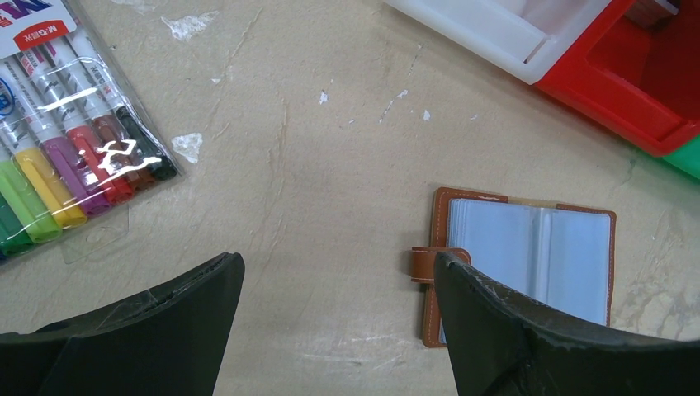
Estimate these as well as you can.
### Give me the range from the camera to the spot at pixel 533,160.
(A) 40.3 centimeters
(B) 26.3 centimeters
B

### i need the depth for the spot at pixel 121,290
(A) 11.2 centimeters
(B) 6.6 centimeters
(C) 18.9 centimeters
C

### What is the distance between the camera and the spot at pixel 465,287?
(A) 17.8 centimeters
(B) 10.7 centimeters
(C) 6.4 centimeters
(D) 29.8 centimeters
B

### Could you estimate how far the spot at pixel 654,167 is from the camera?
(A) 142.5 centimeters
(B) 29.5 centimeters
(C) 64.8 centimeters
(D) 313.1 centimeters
B

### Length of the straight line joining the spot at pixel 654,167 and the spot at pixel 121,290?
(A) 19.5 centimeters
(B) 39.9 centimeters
B

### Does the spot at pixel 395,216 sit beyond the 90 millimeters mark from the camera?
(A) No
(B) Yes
B

